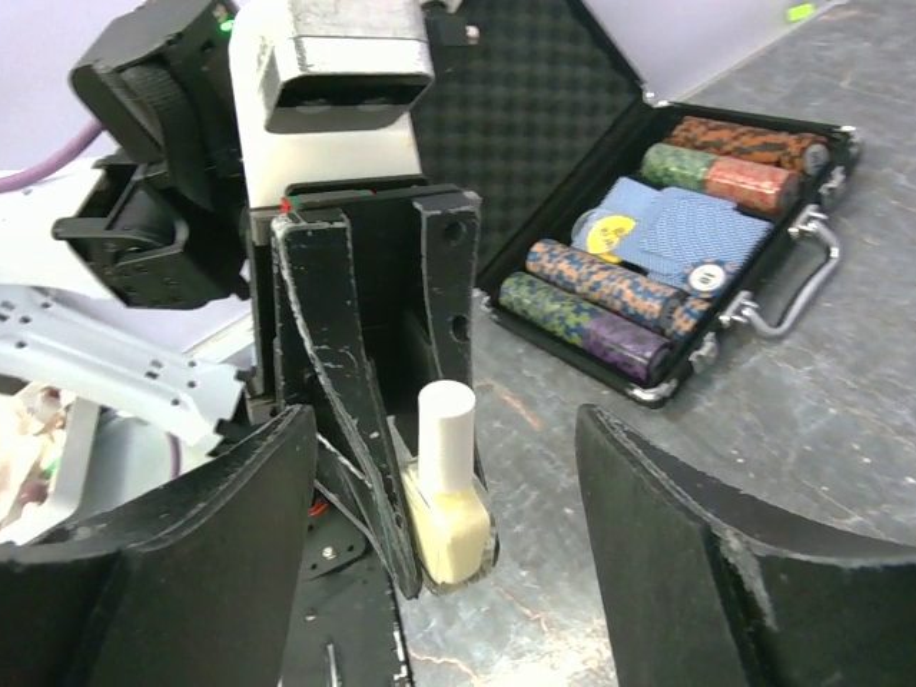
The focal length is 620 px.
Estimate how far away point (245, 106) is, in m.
0.18
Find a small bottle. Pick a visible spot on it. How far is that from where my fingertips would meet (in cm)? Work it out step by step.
Where the fingertips would meet: pixel (446, 415), depth ≈ 15.0 cm
Small bottle: pixel (450, 514), depth ≈ 17.9 cm
Forward = object depth - fingertip depth = 17.9 - 15.0 = 2.9 cm
Right of the fingertips ≈ 0.1 cm
Down from the fingertips ≈ 3.2 cm
Total distance = sqrt(forward^2 + right^2 + down^2) = sqrt(2.9^2 + 0.1^2 + 3.2^2) = 4.3 cm
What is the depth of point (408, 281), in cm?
21.7
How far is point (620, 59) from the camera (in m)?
0.64
